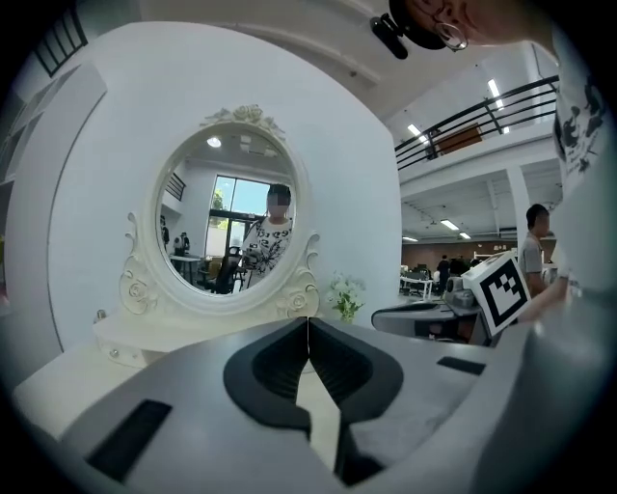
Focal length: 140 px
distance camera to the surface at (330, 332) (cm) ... 8.1
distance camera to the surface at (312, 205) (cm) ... 48.7
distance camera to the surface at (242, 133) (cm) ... 42.8
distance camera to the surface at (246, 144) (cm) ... 44.4
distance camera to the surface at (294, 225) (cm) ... 47.3
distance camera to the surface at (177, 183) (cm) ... 36.0
